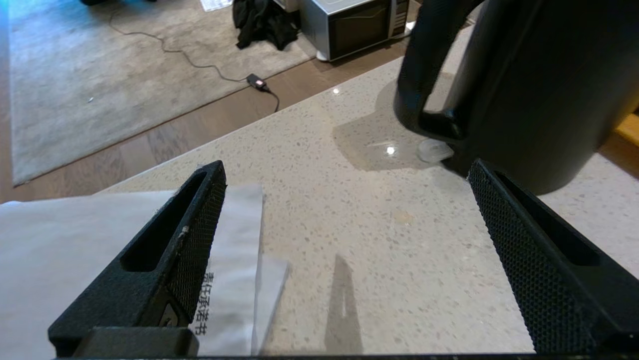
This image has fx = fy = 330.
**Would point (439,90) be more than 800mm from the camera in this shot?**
nope

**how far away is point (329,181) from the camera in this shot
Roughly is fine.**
308mm

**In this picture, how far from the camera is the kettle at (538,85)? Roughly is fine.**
201mm

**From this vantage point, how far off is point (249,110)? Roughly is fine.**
1560mm

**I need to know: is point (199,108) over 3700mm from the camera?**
nope

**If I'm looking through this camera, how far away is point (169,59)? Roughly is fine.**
1800mm

